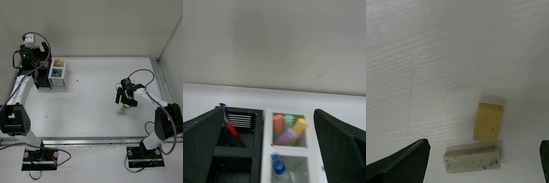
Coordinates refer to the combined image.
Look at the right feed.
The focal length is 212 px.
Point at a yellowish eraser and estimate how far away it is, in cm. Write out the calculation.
Pixel: (488, 121)
Opposite edges: (484, 141), (492, 103)
Apparent size = sqrt((492 - 484)^2 + (141 - 103)^2) = 39 px
True size: about 3.4 cm
Distance = focal length * true size / apparent size = 212 * 3.4 / 39 = 18.5 cm
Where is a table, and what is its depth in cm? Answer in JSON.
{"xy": [394, 52], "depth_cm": 16.6}
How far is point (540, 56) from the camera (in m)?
0.166
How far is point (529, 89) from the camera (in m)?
0.178
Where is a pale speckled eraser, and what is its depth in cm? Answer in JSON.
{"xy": [472, 159], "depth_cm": 19.8}
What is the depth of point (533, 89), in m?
0.178
